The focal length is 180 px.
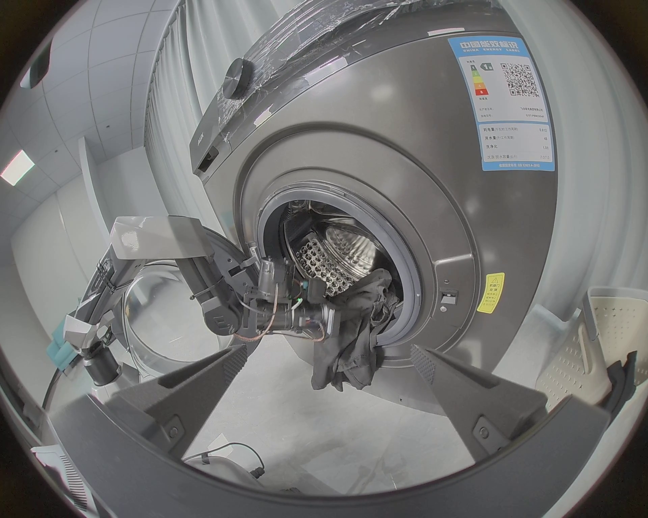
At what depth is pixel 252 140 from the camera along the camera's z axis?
207 millimetres

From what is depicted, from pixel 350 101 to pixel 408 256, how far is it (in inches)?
6.54

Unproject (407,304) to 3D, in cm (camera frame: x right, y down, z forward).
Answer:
(11.0, 6.1, 21.6)

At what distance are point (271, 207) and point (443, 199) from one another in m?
0.236

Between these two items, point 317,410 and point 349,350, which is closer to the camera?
point 349,350

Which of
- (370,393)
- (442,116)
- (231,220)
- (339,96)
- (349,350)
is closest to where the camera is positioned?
(442,116)

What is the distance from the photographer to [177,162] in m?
1.388

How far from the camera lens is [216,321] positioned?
23.3cm

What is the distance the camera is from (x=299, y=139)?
18.0 cm

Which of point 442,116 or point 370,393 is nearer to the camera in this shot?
point 442,116

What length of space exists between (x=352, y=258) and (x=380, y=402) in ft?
1.627

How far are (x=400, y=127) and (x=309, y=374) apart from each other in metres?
0.752

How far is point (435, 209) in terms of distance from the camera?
0.143 meters

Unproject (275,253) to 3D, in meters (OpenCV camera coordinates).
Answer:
(-0.110, -0.011, 0.390)

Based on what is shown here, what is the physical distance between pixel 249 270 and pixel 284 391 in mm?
506

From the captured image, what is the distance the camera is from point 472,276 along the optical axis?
14.7 centimetres

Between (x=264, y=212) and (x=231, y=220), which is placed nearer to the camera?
(x=264, y=212)

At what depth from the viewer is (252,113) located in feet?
0.585

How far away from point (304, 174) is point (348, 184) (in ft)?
0.204

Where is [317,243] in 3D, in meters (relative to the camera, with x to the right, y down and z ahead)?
(-0.028, -0.057, 0.673)

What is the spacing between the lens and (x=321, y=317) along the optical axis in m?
0.282

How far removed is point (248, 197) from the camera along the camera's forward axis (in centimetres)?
29.9

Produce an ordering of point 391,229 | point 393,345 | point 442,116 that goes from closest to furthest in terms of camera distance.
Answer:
1. point 442,116
2. point 391,229
3. point 393,345
